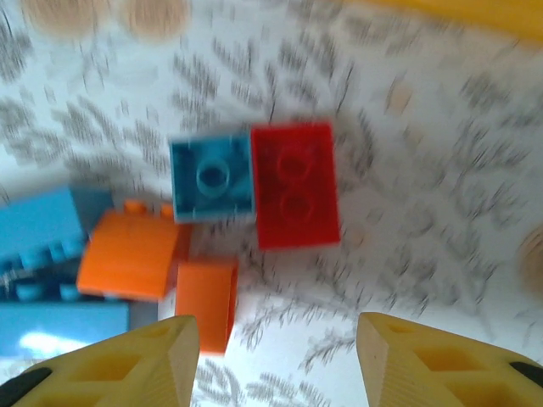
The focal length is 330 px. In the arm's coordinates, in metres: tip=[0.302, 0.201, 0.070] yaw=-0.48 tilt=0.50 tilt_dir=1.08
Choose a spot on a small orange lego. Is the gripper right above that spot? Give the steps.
Small orange lego: pixel (137, 249)
Where the gripper would land: (275, 290)
Gap right in the picture ≈ -0.050 m
Gap up in the picture ≈ 0.021 m
Picture right, in the arm's axes = (cos(yaw), sin(yaw)) = (cos(-0.48), sin(-0.48)) = (0.887, -0.462)
Picture up, in the arm's axes = (-sin(yaw), cos(yaw)) = (0.462, 0.887)
Move = gap right * picture right + gap up * picture up = -0.050 * (0.887, -0.462) + 0.021 * (0.462, 0.887) = (-0.035, 0.042) m
New position = tip + move = (0.302, 0.201) + (-0.035, 0.042) = (0.267, 0.243) m
Length of the move = sqrt((-0.035)^2 + 0.042^2) = 0.055 m
Lined up (within 0.02 m)? 0.055 >= 0.02, so no
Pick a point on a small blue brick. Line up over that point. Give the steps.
Small blue brick: pixel (212, 167)
Where the gripper would land: (275, 290)
Gap right in the picture ≈ -0.024 m
Gap up in the picture ≈ 0.053 m
Picture right, in the arm's axes = (cos(yaw), sin(yaw)) = (cos(-0.48), sin(-0.48)) = (0.887, -0.462)
Picture up, in the arm's axes = (-sin(yaw), cos(yaw)) = (0.462, 0.887)
Move = gap right * picture right + gap up * picture up = -0.024 * (0.887, -0.462) + 0.053 * (0.462, 0.887) = (0.003, 0.058) m
New position = tip + move = (0.302, 0.201) + (0.003, 0.058) = (0.305, 0.259) m
Length of the move = sqrt(0.003^2 + 0.058^2) = 0.058 m
Lined up to begin with (within 0.02 m)? 0.058 >= 0.02, so no
